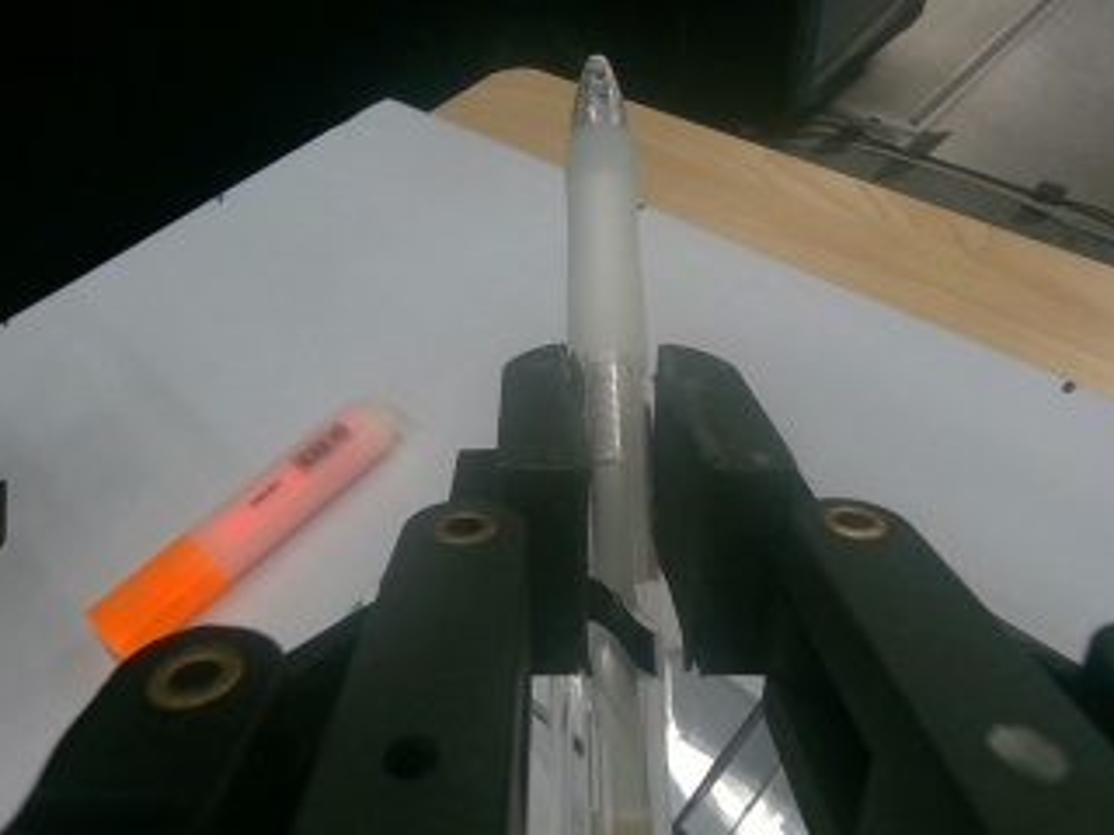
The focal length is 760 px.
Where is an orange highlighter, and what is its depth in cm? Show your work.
Position in the image: (210, 554)
Opposite edges: (229, 502), (267, 548)
Size in pixels = √((267 - 229)² + (548 - 502)²) = 60 px
Physical size ≈ 2.1 cm
Distance = focal length × physical size / size in pixels = 760 × 2.1 / 60 = 26.6 cm
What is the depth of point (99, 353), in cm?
35.0
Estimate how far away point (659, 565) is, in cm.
9.3
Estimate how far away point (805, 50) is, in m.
1.378
